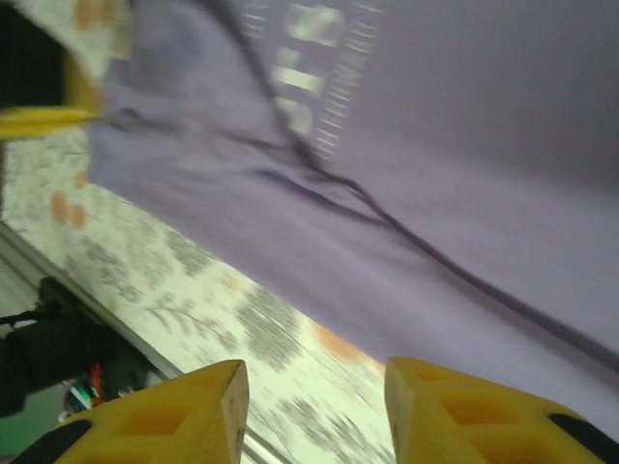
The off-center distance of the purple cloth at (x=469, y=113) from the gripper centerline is 0.080 m right.
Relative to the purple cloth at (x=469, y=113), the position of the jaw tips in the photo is lower.
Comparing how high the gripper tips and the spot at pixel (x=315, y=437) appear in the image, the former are higher.
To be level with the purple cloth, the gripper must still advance 0.128 m.
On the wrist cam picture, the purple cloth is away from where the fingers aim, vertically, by 0.045 m up.
